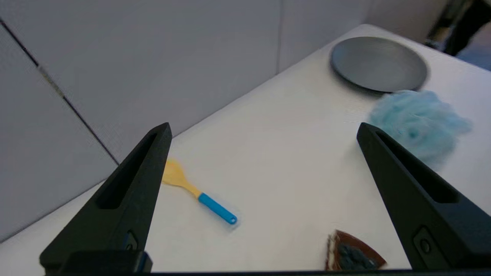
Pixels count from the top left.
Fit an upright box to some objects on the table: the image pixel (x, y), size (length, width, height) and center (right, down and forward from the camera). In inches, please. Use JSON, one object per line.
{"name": "yellow and blue spoon", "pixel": [173, 174], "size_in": [6.8, 1.6, 0.7], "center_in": [-3.4, 3.6, 16.2]}

